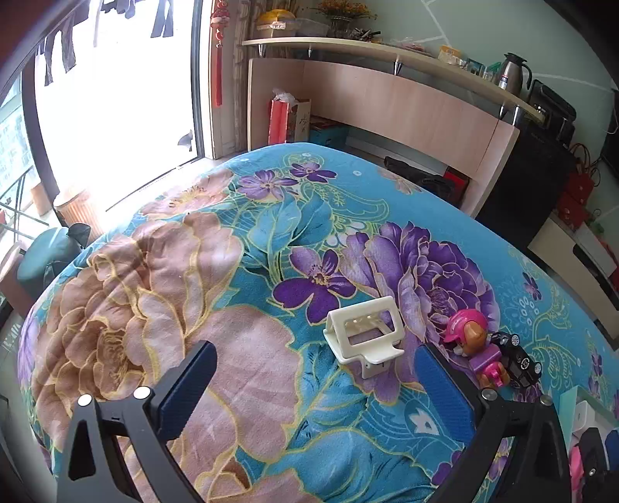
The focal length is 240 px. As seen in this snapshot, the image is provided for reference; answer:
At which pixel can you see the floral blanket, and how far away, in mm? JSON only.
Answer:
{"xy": [217, 294], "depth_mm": 175}

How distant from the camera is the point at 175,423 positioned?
0.198ft

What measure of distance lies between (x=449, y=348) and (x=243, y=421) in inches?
6.80

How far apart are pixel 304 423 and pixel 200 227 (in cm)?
19.1

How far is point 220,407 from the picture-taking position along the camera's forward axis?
0.414 ft

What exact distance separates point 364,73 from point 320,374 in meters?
1.464

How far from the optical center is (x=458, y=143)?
95.3cm

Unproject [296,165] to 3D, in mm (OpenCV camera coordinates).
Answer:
(-25, -159, 328)

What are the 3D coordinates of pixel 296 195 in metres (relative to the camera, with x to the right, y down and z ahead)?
(-0.021, -0.094, 0.277)

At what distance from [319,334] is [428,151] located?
4.382ft

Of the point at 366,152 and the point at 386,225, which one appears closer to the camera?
the point at 386,225

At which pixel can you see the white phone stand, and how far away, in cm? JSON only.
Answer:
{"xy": [364, 339], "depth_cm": 15.6}

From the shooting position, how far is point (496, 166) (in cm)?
60.9

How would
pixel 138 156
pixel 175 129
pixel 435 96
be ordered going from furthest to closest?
pixel 175 129
pixel 138 156
pixel 435 96

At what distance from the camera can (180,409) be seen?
66 millimetres

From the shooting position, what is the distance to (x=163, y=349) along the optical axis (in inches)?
5.49

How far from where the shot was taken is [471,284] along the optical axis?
224 mm

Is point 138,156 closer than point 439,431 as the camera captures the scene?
No

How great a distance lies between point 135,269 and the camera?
0.170m
